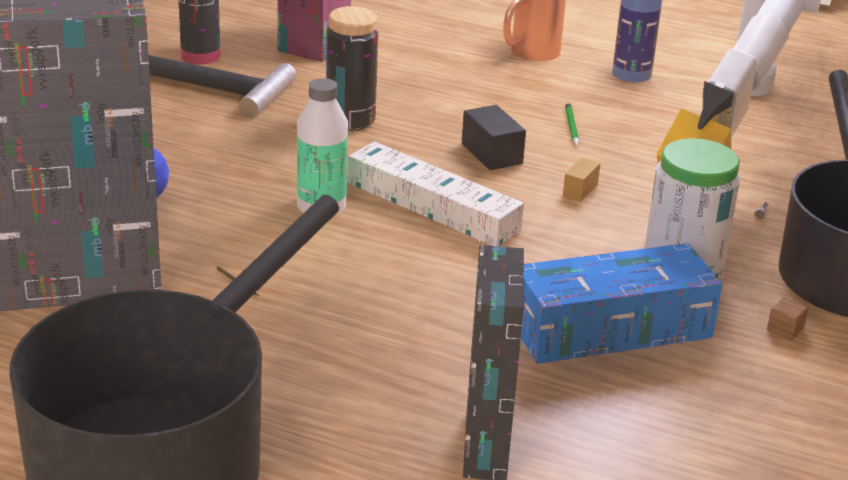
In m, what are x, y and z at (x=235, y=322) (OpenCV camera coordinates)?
(-0.160, 0.070, 1.252)

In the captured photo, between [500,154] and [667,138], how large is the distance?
9.05 inches

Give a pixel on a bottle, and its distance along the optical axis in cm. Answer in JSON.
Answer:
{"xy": [322, 147], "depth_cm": 157.3}

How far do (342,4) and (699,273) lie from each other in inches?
28.97

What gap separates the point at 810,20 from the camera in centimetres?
215.5

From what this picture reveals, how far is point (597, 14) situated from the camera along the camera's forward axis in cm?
213.7

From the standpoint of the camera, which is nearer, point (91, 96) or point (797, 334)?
point (91, 96)

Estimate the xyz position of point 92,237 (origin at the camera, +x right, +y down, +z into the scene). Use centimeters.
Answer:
(-31.8, -0.2, 141.8)

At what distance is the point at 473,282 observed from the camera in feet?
4.988

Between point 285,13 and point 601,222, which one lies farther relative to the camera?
point 285,13

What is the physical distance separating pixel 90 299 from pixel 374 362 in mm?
281

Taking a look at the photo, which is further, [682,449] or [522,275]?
[682,449]

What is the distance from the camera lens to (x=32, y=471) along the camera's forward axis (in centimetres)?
117.6

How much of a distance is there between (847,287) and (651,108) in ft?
1.562

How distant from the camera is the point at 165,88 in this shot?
186.8cm

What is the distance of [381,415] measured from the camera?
1328 millimetres

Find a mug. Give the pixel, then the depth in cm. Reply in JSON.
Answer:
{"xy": [535, 28], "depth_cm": 196.6}

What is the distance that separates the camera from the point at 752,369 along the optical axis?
141.4cm

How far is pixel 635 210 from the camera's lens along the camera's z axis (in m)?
1.661
